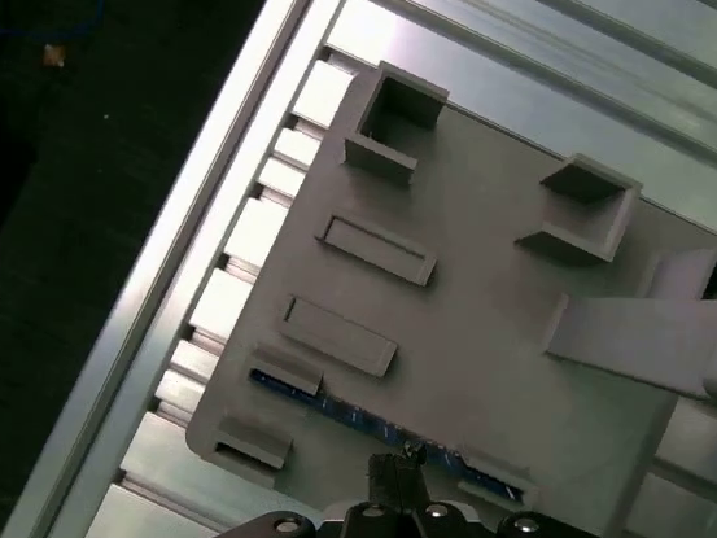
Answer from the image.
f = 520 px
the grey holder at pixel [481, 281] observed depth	255 mm
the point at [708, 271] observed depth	218 mm
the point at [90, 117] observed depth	1082 mm
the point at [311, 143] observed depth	264 mm
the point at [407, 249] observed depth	243 mm
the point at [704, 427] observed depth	261 mm
